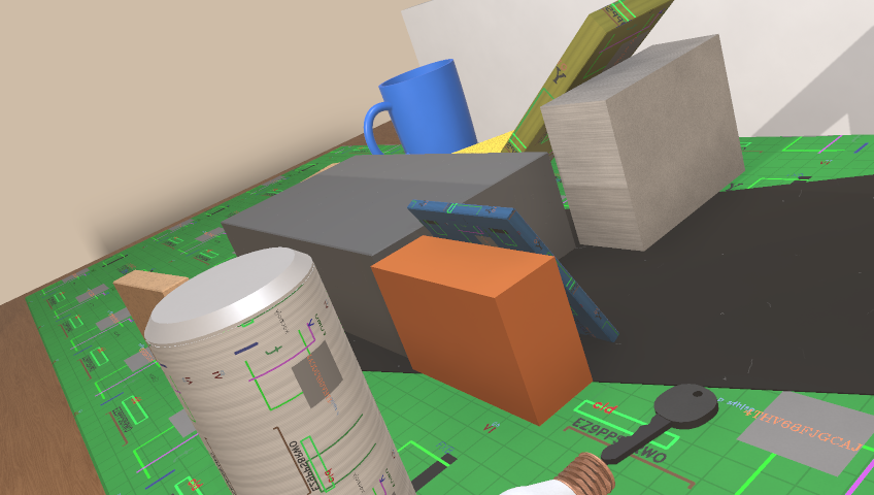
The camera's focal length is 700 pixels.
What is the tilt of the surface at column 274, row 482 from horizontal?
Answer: 90 deg
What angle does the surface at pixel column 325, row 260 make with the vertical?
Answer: 0 deg
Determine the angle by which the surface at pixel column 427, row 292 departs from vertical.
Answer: 0 deg
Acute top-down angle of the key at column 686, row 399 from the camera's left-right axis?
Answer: 25 deg
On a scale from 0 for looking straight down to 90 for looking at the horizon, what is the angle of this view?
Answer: 70 deg
